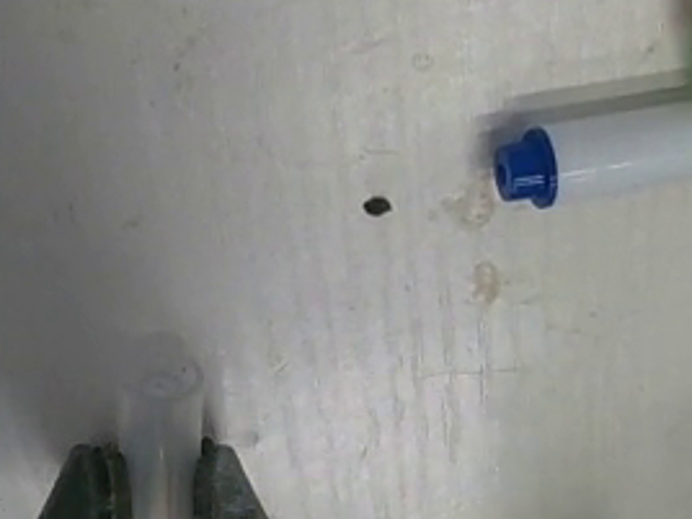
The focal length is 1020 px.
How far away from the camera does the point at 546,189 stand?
128mm

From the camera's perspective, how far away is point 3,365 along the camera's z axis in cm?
13.5

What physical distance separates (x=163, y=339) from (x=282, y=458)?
29 millimetres

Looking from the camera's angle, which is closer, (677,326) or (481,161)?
(481,161)

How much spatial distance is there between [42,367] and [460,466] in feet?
0.220

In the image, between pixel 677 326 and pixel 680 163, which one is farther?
pixel 677 326

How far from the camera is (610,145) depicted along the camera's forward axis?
0.420 ft

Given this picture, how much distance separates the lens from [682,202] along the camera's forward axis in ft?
0.471

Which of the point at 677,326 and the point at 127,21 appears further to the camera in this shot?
the point at 677,326

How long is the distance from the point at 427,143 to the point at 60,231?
0.155 ft

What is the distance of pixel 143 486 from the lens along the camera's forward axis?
0.386ft

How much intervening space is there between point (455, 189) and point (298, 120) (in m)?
0.023

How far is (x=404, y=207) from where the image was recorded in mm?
135

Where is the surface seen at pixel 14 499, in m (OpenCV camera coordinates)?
(-0.050, 0.037, 0.147)

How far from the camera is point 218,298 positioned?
0.446 feet

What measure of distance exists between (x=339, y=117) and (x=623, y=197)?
4.0 cm

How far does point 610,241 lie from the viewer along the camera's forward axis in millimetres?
144

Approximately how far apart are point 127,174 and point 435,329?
0.049 metres

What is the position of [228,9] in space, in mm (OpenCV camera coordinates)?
(-14, -28, 117)

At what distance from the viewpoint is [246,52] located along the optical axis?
0.120 m

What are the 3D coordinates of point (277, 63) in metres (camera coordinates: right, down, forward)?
(-0.008, -0.023, 0.121)
